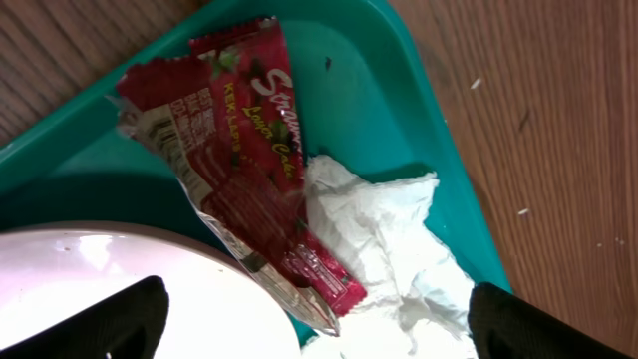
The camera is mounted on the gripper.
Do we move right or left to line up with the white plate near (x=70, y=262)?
left

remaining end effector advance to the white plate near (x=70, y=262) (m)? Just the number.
0.030

